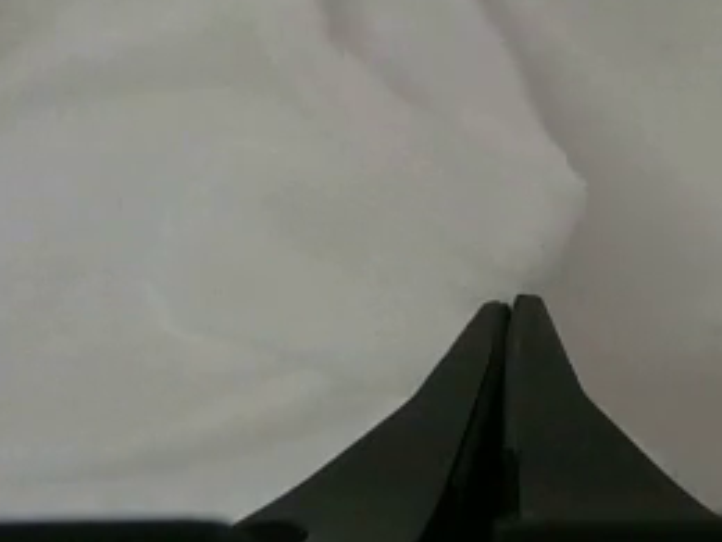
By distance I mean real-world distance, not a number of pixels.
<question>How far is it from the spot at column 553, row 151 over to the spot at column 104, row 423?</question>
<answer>About 172 millimeters apart.</answer>
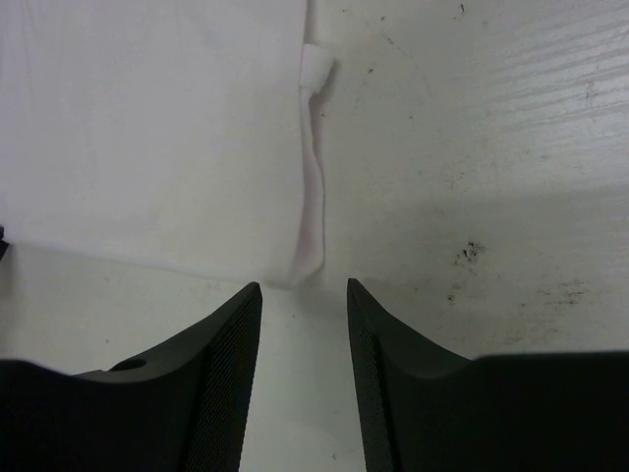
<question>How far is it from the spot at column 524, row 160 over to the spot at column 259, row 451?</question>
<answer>About 189 millimeters apart.</answer>
